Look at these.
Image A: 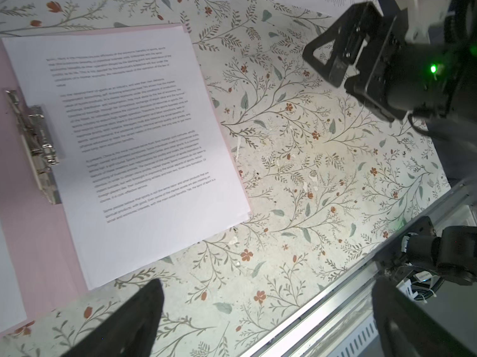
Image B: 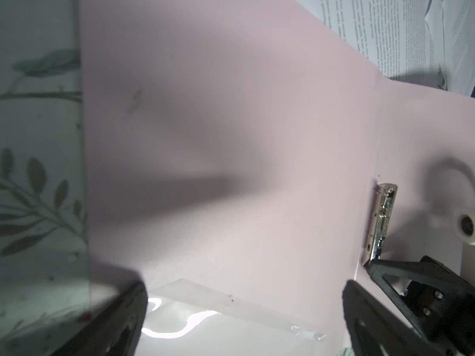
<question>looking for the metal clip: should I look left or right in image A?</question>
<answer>left</answer>
